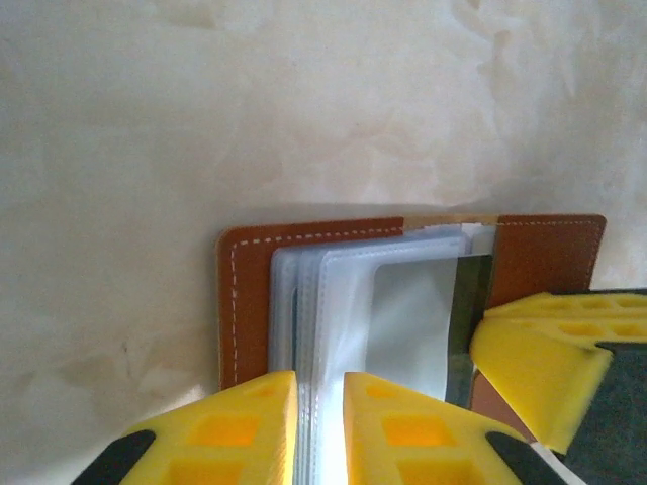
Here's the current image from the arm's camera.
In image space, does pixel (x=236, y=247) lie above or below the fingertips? Pixel (x=236, y=247) appears above the fingertips in the photo.
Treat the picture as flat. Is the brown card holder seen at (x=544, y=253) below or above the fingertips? In the picture, the brown card holder seen at (x=544, y=253) is above the fingertips.
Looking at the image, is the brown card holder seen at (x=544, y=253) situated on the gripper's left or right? It's right for the brown card holder seen at (x=544, y=253).
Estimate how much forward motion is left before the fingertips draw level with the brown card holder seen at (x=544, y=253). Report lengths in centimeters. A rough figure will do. 7 centimeters or so.
